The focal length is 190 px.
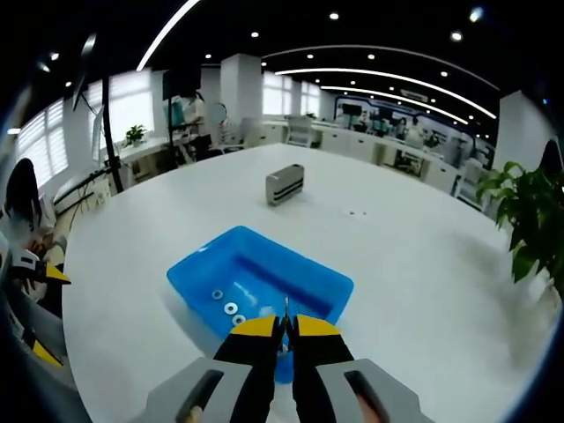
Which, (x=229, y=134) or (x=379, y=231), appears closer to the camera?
(x=379, y=231)

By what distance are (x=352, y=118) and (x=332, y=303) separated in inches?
225.83

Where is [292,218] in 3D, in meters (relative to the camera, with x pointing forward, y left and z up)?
(0.367, -0.016, 0.015)

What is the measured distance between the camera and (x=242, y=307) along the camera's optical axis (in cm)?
20.0

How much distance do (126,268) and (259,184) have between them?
0.39 meters

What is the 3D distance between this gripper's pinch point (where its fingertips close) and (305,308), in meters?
0.09

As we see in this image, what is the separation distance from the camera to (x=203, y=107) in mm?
1782

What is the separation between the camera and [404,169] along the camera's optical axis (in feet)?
12.29

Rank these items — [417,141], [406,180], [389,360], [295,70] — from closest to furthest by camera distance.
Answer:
[389,360] → [406,180] → [417,141] → [295,70]

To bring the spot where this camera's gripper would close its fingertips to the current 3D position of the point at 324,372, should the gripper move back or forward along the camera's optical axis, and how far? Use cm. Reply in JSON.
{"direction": "back", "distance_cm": 7.6}

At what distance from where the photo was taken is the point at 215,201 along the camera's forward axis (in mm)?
416

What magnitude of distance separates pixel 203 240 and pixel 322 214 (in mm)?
240

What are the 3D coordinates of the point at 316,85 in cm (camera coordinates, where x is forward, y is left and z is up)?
(505.6, -114.0, 491.7)

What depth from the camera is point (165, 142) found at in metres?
1.61

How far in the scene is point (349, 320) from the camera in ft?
0.62

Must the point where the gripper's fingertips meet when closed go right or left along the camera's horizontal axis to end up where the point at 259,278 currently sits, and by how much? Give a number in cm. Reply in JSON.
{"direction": "left", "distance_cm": 3.6}

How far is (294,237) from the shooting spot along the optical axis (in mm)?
317

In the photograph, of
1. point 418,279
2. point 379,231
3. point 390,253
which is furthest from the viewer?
point 379,231

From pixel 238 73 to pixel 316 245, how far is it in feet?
13.83

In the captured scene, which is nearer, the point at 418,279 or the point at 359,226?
the point at 418,279

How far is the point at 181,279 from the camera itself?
185mm

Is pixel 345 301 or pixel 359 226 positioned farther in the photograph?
pixel 359 226

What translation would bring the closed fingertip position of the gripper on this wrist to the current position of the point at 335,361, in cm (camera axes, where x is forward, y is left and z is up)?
(-6.8, -1.6, 0.8)

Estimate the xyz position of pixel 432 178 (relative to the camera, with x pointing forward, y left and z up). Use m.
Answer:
(1.732, -1.856, 0.596)

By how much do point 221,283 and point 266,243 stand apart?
0.265ft

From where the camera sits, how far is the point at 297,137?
273.4 cm

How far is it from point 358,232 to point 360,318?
18.4cm
